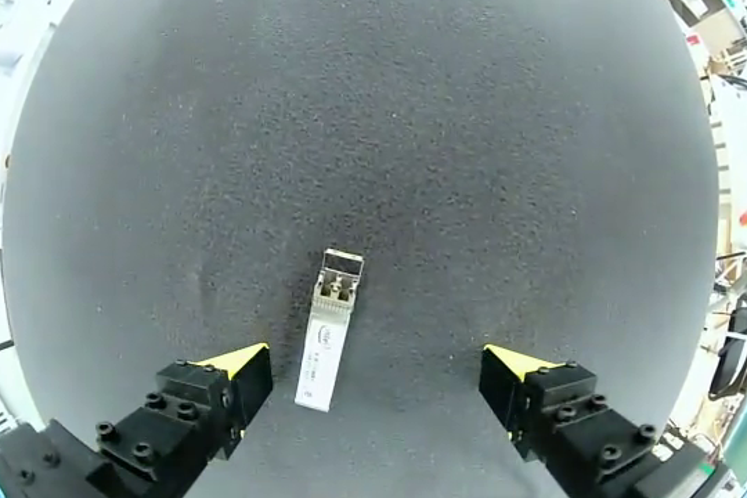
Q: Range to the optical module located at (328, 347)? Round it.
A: Along the camera's viewing axis, the optical module located at (328, 347) is 10 cm out.
